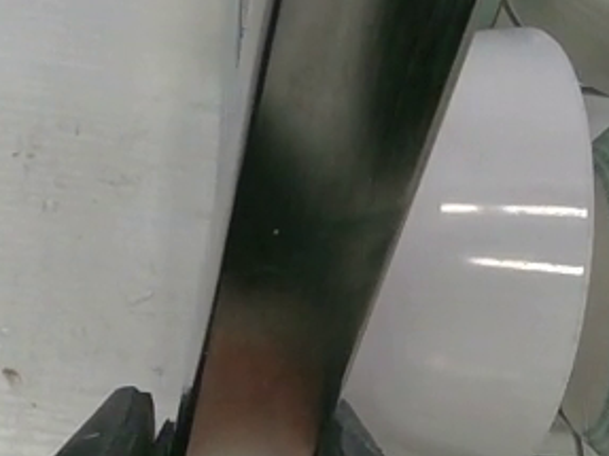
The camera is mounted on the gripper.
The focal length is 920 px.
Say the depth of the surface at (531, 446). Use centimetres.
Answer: 19.2
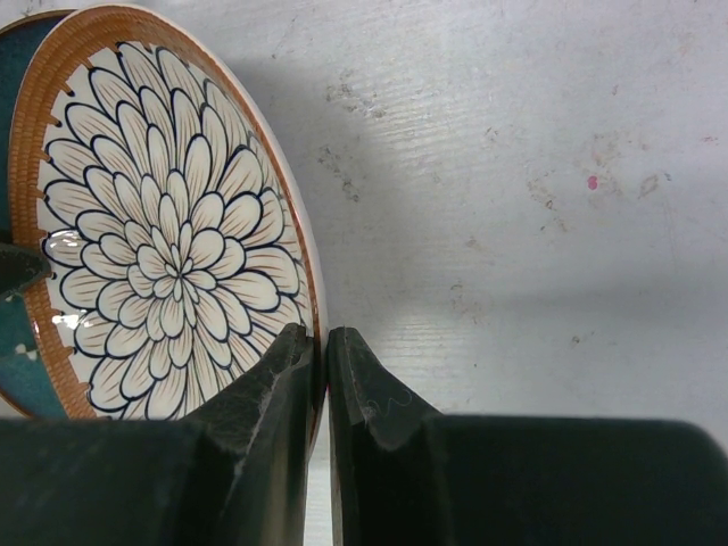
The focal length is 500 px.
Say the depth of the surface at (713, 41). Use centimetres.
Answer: 18.8
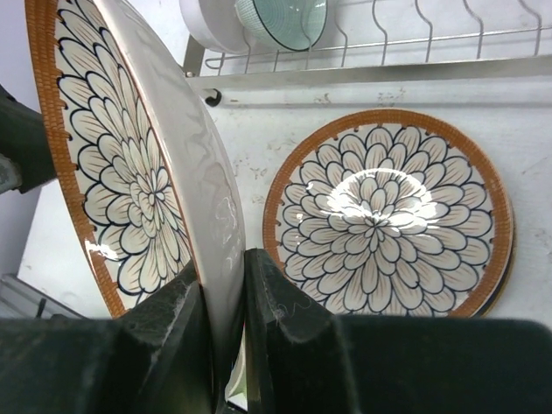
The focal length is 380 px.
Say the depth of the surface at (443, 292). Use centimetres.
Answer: 31.6
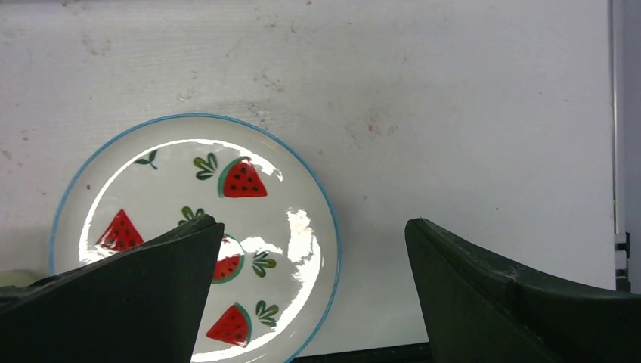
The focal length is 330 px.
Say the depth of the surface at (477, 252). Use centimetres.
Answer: 9.8
